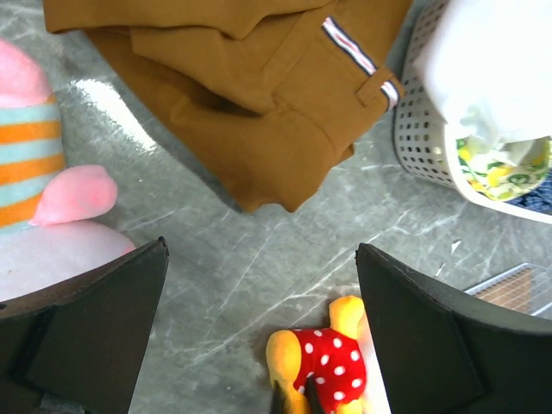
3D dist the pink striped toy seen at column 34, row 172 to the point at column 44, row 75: 5.1 centimeters
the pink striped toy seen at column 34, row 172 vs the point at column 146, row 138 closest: the pink striped toy seen at column 34, row 172
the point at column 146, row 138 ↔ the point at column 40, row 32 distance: 8.9 centimeters
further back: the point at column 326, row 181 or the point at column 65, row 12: the point at column 326, row 181
